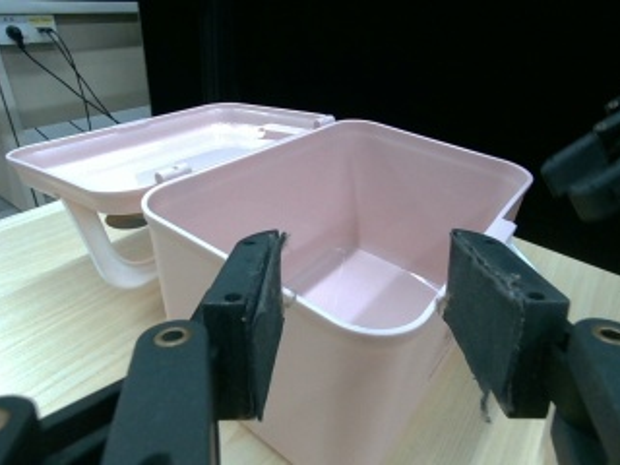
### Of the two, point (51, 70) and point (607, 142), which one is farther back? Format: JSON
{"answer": "point (51, 70)"}

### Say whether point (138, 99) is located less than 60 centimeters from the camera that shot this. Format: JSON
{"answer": false}

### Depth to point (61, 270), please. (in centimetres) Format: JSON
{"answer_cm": 36.4}

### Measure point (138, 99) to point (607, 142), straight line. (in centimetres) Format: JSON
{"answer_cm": 163.4}

